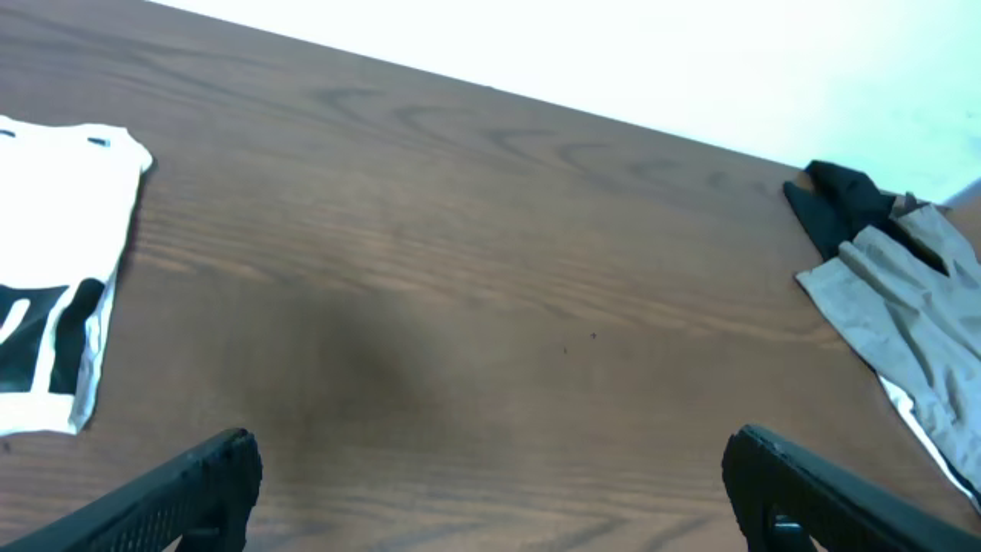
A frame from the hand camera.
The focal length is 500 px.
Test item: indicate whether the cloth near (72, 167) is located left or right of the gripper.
Left, I think.
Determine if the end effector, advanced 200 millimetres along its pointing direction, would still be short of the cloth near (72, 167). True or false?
True
